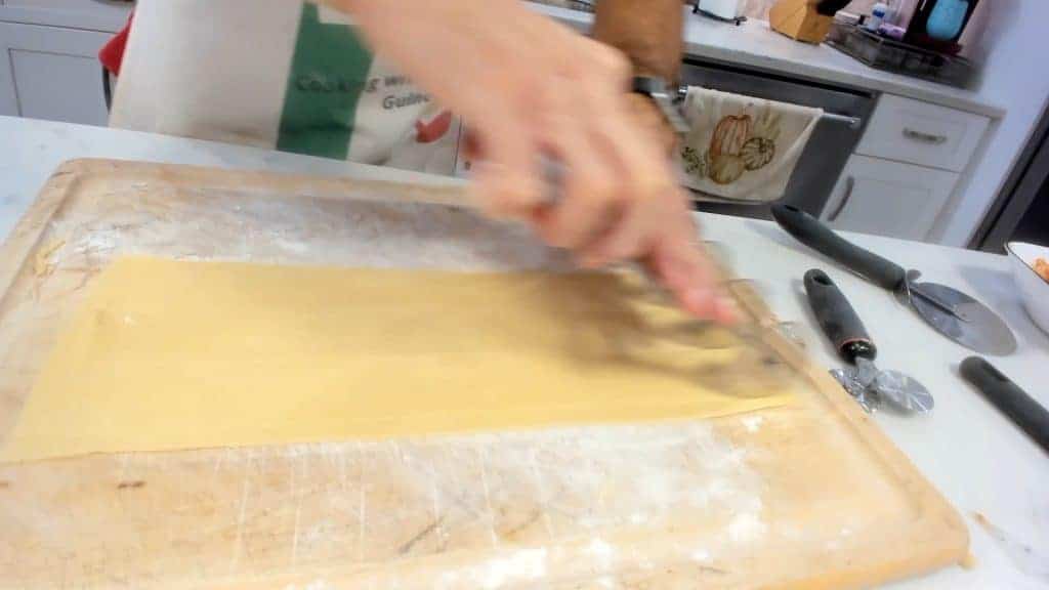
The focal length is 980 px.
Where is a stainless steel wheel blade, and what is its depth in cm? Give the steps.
Position in the image: (963, 321)
Edge pixels: (910, 288), (1014, 349)
Size in the image = √((1014 − 910)² + (349 − 288)²) = 121 px
Physical size ≈ 9.2 cm
Depth = focal length × physical size / size in the image = 980 × 9.2 / 121 = 74.5 cm
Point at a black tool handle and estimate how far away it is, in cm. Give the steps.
Position in the image: (838, 247)
Edge pixels: (772, 209), (903, 284)
Size in the image = √((903 − 772)² + (284 − 209)²) = 151 px
Physical size ≈ 11.7 cm
Depth = focal length × physical size / size in the image = 980 × 11.7 / 151 = 75.9 cm
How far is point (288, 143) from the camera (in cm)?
77.0
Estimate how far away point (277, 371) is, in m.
0.575
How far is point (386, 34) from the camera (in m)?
0.580
